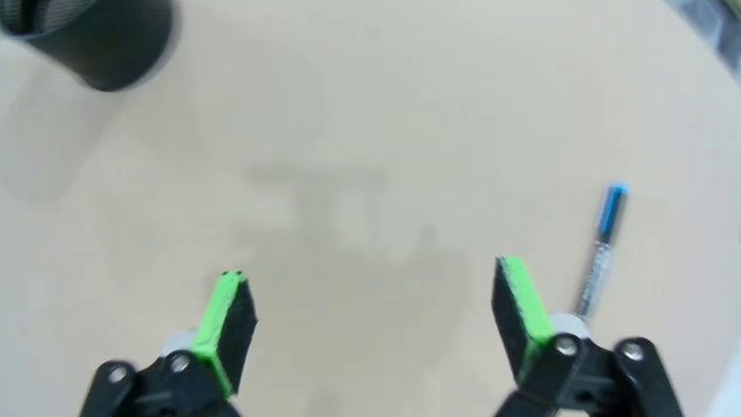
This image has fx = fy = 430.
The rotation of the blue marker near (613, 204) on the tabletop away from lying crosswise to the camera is 74 degrees.
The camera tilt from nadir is 9 degrees.
